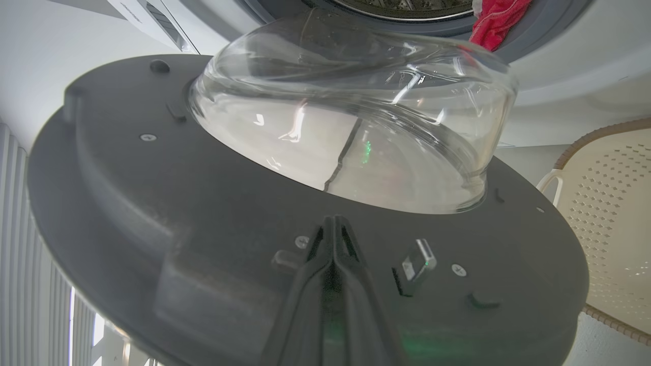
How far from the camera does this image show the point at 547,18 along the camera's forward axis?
22.2 centimetres

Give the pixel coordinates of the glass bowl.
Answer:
(355, 127)

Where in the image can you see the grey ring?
(549,20)

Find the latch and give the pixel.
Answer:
[414,264]

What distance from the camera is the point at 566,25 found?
0.212 meters
